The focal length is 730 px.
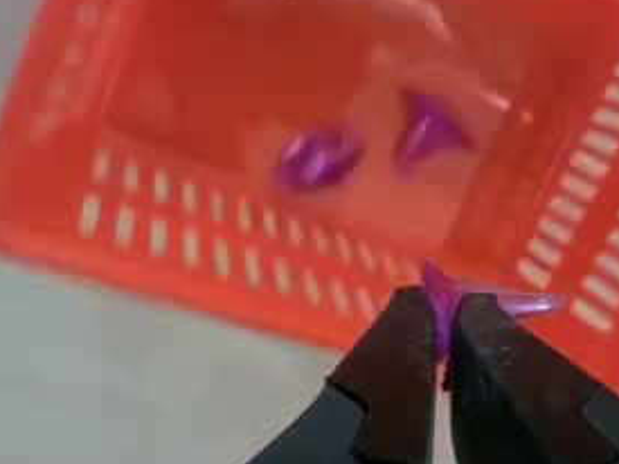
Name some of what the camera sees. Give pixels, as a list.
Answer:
- tiny purple trinket (437,284)

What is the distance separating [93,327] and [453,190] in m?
0.106

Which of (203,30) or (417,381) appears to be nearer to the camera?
(417,381)

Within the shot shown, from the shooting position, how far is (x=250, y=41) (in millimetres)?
183

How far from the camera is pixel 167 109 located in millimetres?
184

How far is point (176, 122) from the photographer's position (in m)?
0.185

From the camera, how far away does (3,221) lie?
0.429 feet

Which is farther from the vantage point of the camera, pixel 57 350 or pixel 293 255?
pixel 57 350

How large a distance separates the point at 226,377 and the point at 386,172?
0.246ft

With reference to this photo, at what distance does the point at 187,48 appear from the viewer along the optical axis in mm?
180

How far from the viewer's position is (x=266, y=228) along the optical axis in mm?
184

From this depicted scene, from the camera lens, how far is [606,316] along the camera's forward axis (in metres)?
0.185

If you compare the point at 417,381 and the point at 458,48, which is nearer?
the point at 417,381

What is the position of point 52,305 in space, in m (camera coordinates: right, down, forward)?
(-0.066, 0.019, 0.198)

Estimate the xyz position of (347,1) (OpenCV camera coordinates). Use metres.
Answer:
(0.010, -0.059, 0.184)

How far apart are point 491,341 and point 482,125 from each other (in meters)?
0.127

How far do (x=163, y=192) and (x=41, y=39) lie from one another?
0.186ft

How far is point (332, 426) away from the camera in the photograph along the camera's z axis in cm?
6.8
